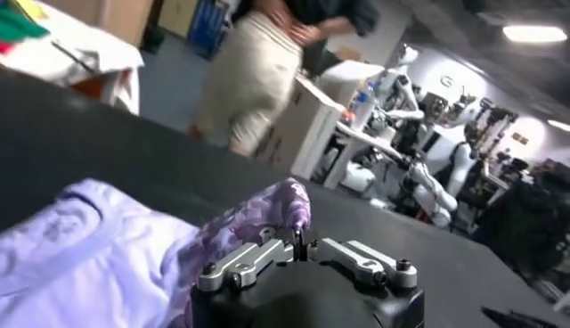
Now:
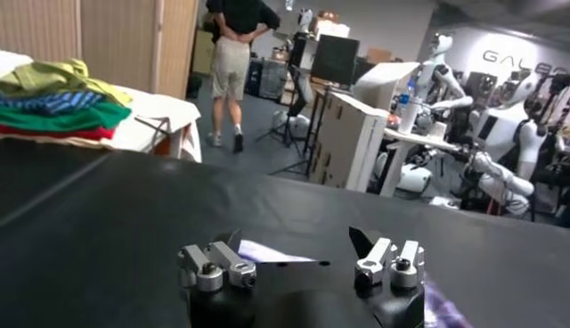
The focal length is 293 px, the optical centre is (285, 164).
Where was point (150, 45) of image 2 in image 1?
out of view
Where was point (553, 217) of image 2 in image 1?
[467, 233]
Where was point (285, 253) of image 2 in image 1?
[190, 222]
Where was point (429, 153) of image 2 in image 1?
[376, 157]
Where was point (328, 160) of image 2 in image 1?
[277, 143]
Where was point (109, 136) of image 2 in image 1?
[3, 51]
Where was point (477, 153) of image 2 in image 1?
[417, 164]
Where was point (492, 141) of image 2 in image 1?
[432, 155]
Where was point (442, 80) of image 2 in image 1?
[401, 90]
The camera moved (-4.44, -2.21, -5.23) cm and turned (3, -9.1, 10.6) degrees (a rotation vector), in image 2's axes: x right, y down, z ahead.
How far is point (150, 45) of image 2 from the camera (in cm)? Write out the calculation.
Same point in image 1: out of view, so can't triangulate
Depth ~ 190.9 cm
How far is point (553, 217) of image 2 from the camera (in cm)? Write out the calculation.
Same point in image 1: (467, 233)
Lens distortion: small
Without the rotation = (467, 233) rotated by (-3, 9.1, -10.6) degrees = (555, 215)
Shift in x = 555 - 553 = 2 px, too small to triangulate
Depth ~ 328.1 cm
